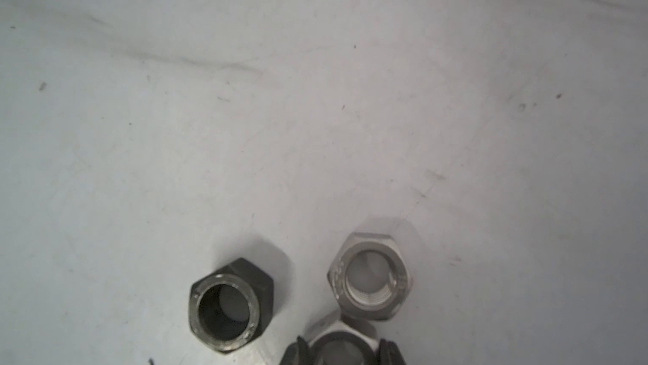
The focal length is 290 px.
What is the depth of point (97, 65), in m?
0.10
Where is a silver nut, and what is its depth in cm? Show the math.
Position in the image: (342, 343)
Opposite edges: (311, 361), (376, 355)
Apparent size = √((376 - 311)² + (361 - 355)²) = 65 px
Actual size ≈ 2.0 cm
Depth = focal length · actual size / apparent size = 290 · 2.0 / 65 = 8.9 cm
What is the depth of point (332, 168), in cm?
9.6
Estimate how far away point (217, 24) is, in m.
0.10
